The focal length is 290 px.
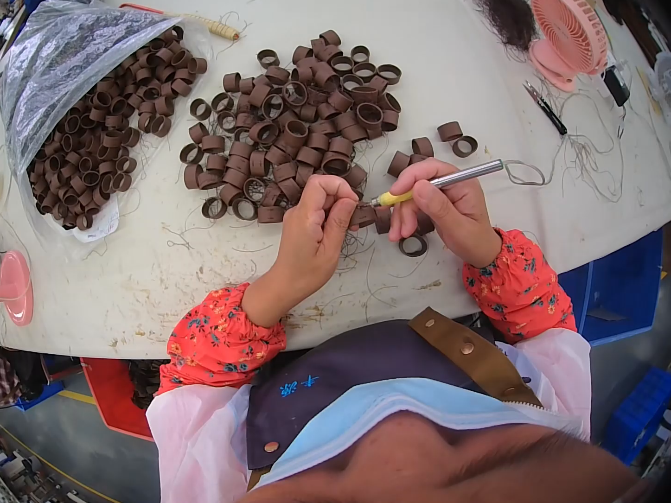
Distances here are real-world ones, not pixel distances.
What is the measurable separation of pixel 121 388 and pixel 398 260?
4.000 feet

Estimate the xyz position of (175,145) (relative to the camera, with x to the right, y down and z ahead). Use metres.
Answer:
(-0.226, -0.156, 0.342)

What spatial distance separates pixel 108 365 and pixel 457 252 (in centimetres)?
126.3

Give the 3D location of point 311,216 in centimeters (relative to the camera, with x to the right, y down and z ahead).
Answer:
(-2.0, -3.0, 24.1)

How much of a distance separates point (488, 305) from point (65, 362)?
6.325 ft

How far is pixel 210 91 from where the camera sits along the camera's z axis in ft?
1.077

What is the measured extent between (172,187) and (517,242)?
450 mm

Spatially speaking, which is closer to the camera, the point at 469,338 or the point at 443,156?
the point at 469,338

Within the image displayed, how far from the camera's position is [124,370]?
89.8 cm

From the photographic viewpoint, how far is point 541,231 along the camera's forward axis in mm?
336

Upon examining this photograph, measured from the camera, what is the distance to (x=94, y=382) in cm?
72.4

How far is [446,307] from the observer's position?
1.152 feet

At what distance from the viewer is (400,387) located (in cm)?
9.7

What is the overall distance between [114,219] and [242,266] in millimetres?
227

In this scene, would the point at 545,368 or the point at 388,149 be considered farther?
the point at 388,149

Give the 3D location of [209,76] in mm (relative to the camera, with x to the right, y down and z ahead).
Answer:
(-173, -259, 328)

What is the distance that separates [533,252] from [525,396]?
15.8cm

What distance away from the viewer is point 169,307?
1.153 ft

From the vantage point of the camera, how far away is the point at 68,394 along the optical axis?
38.84 inches

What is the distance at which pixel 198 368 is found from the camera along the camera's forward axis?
0.269 metres
